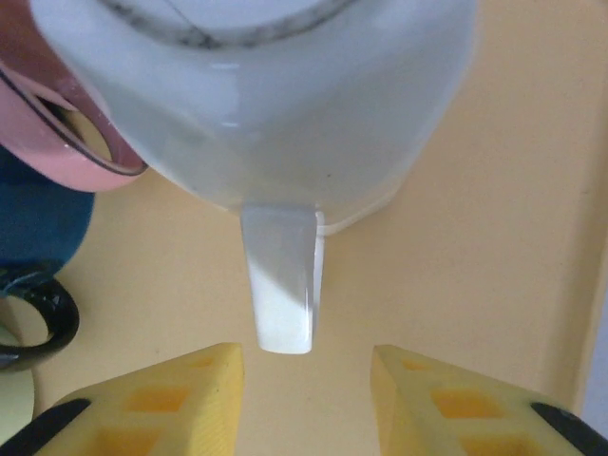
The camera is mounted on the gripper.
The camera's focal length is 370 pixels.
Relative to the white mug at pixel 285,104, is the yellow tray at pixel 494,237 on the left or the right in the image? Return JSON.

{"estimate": "right"}

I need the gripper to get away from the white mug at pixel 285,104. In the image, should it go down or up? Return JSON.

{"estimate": "down"}

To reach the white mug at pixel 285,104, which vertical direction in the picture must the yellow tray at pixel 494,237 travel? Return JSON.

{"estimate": "up"}

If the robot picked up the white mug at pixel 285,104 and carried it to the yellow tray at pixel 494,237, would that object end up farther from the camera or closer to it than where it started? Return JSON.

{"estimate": "farther"}

